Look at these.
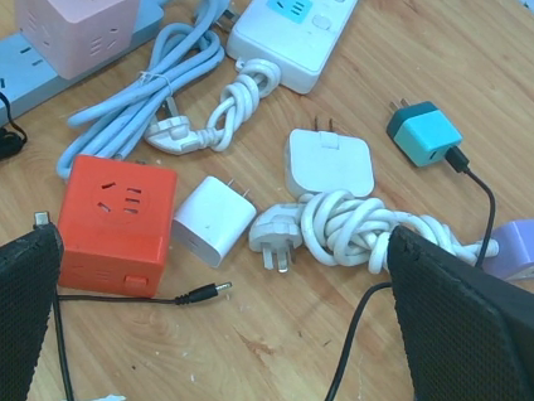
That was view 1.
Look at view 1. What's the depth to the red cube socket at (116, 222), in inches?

11.4 inches

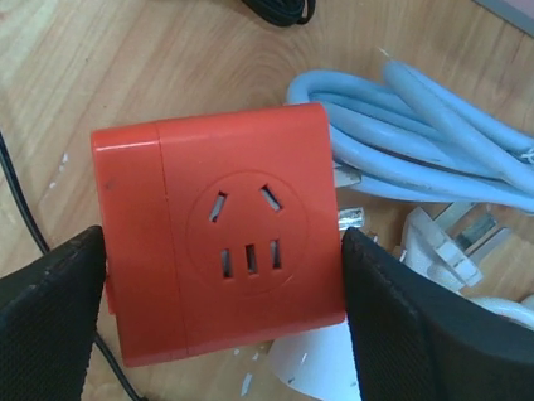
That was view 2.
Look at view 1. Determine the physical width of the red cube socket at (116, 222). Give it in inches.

2.3 inches

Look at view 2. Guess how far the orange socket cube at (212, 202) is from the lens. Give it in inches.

4.9 inches

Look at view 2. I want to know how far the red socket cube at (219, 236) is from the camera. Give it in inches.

4.9 inches

